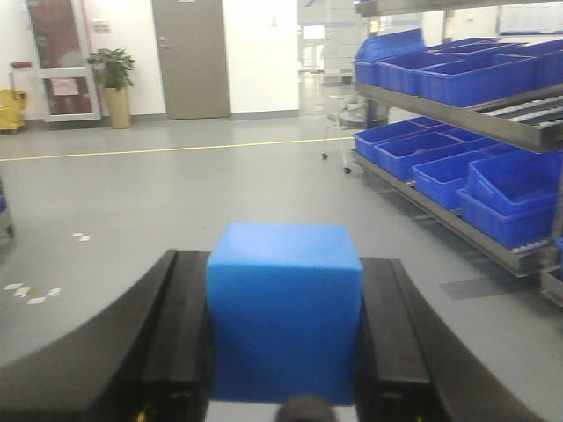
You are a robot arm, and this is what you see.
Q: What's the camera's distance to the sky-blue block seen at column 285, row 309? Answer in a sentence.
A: The sky-blue block seen at column 285, row 309 lies at roughly 9.2 centimeters from the camera.
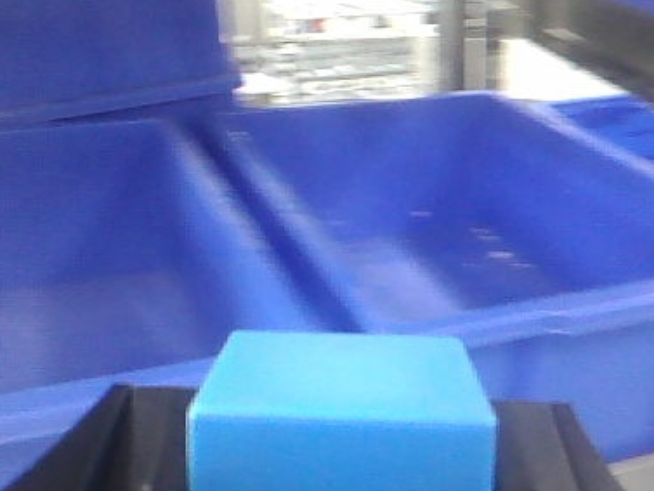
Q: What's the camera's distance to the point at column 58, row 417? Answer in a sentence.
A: The point at column 58, row 417 lies at roughly 43.1 centimeters from the camera.
